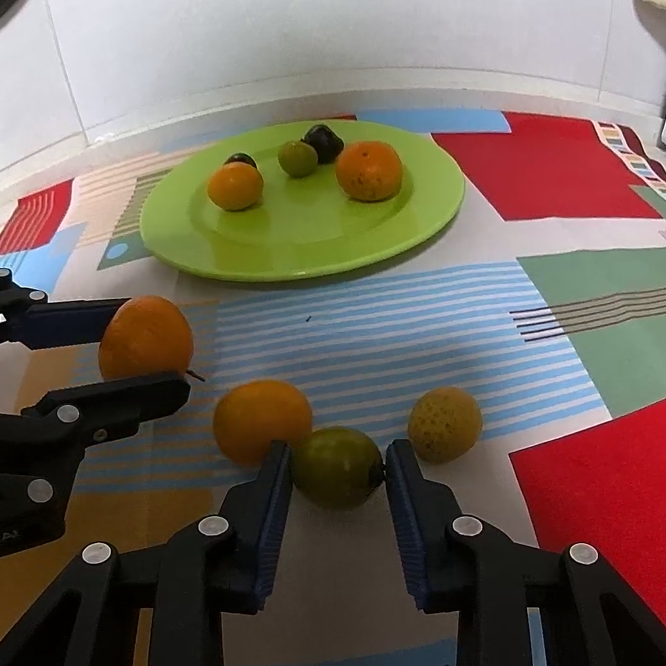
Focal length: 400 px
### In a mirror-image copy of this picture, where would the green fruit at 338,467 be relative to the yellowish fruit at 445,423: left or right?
right

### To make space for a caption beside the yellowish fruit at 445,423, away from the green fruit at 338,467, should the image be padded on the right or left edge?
right

